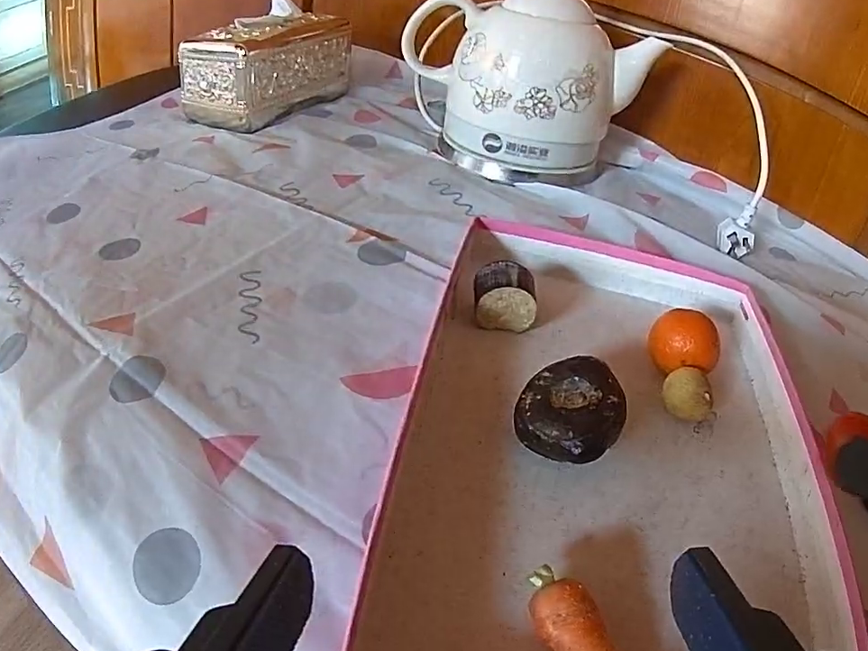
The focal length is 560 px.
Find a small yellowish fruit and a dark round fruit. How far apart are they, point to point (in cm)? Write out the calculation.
Small yellowish fruit: pixel (687, 392), depth ~ 25.7 cm
Dark round fruit: pixel (570, 408), depth ~ 22.7 cm
Difference in the image plane ~ 6.3 cm
Depth difference = 25.7 - 22.7 = 3.0 cm
Total distance = sqrt(difference in the image plane**2 + depth difference**2) = sqrt(6.3**2 + 3.0**2) = 7.0 cm
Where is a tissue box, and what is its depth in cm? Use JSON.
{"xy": [266, 70], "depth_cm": 44.0}
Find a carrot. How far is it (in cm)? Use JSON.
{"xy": [586, 640], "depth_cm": 16.5}
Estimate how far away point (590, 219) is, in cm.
41.0
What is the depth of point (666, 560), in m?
0.21
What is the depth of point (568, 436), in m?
0.22
